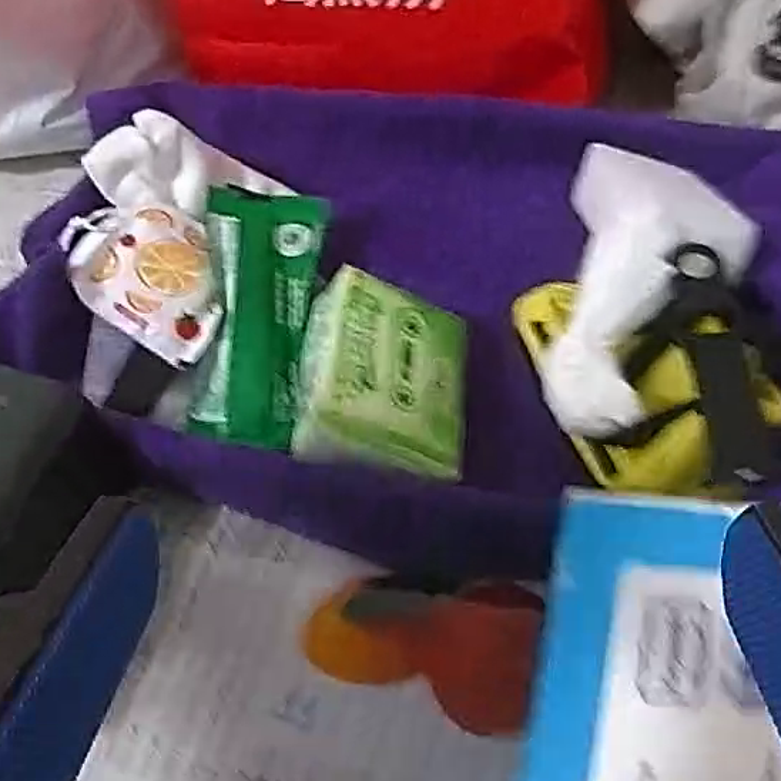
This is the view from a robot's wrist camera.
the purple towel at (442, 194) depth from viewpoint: 0.416 metres
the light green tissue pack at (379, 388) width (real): 0.059 metres
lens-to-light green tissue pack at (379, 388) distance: 0.291 metres
